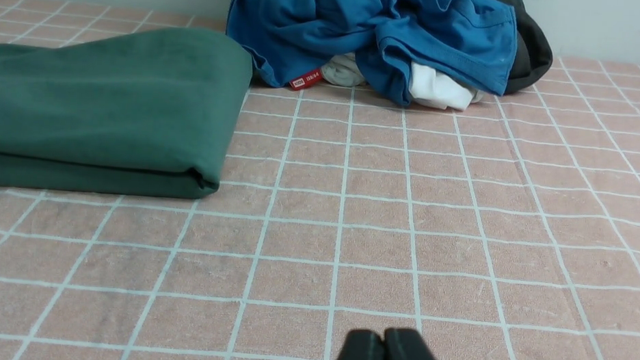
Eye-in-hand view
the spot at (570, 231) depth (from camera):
17 in
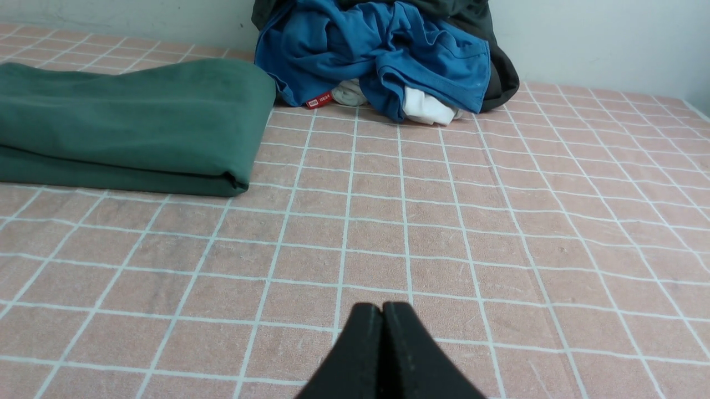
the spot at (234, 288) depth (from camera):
13 in
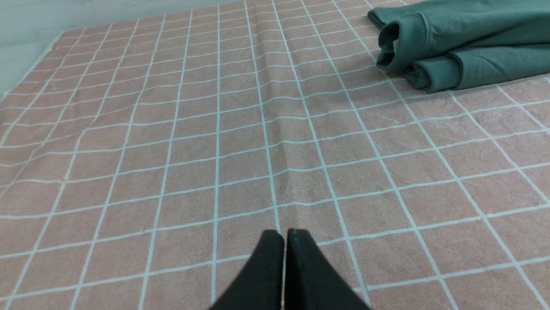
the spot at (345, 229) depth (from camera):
11 in
